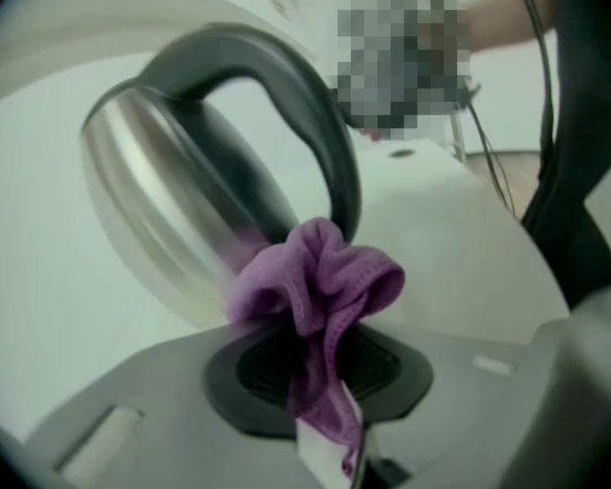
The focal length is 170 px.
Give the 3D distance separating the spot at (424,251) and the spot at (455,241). 6.9 centimetres
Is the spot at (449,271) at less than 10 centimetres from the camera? no
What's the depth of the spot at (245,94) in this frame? 44.4 centimetres
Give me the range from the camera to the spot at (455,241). 24.1 centimetres
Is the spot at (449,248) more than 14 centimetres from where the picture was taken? yes
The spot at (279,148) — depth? 58.3 centimetres
